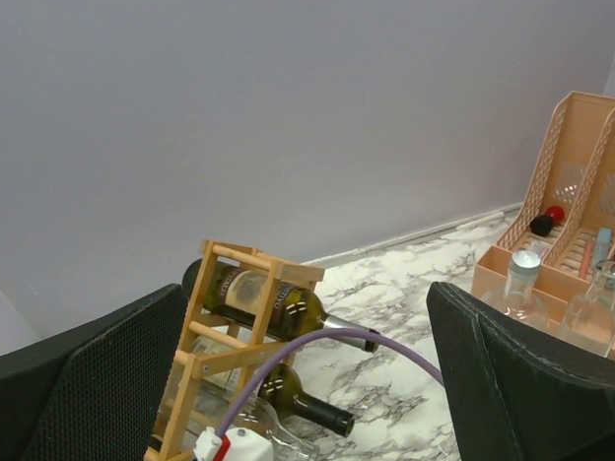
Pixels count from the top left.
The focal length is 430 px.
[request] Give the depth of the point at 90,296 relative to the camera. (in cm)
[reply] 78.2
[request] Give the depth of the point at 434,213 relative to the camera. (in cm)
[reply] 90.8
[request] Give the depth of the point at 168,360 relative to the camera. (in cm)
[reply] 13.4
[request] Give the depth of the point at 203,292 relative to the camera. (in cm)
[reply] 57.3
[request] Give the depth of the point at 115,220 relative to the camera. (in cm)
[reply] 71.5
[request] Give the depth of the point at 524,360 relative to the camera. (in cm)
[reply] 8.0
